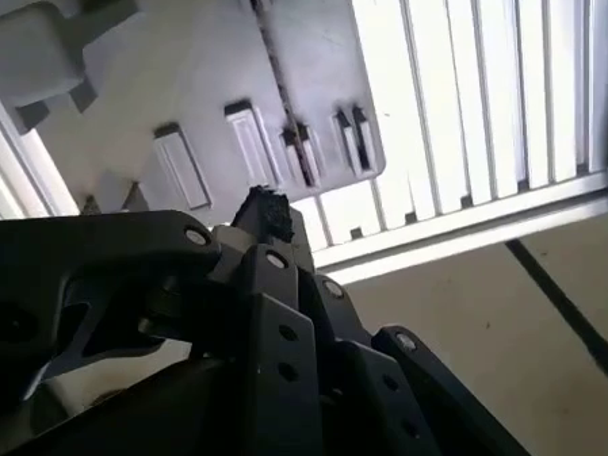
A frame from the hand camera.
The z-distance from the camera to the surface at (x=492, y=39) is 33 cm.
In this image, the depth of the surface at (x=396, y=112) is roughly 35 cm.
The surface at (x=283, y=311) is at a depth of 10 cm.
